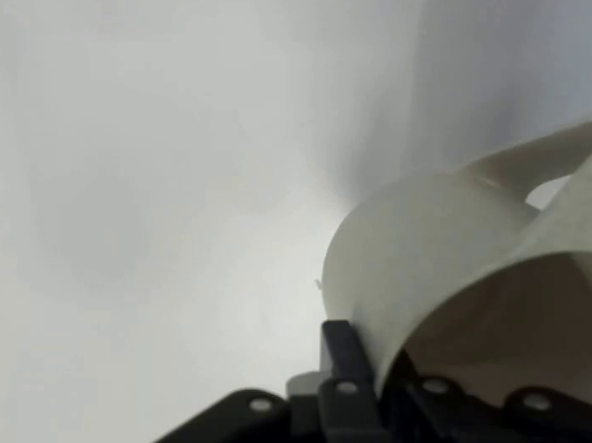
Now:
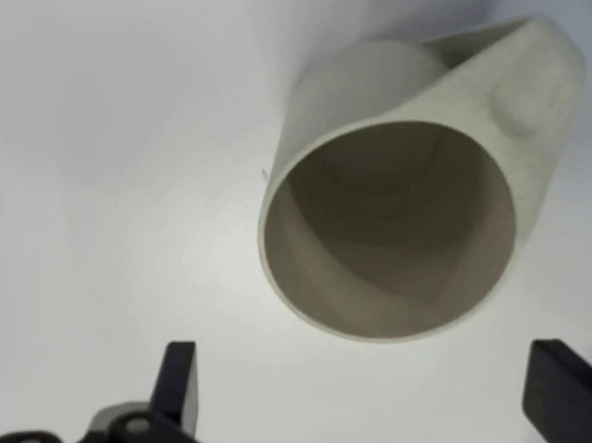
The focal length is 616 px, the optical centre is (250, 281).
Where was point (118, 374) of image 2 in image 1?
out of view
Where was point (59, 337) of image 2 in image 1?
out of view
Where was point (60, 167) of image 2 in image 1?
[116, 289]
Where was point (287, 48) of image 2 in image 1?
[331, 166]
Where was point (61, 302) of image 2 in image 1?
[124, 412]
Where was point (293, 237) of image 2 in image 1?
hidden
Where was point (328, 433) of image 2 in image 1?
out of view
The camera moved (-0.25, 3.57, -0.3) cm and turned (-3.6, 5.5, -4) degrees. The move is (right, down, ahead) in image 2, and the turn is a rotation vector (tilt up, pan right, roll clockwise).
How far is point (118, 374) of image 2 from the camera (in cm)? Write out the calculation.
Match in image 1: out of view, so can't triangulate
Depth ≈ 38.7 cm
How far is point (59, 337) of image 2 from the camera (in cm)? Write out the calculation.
Match in image 1: out of view, so can't triangulate
Depth ≈ 37.5 cm
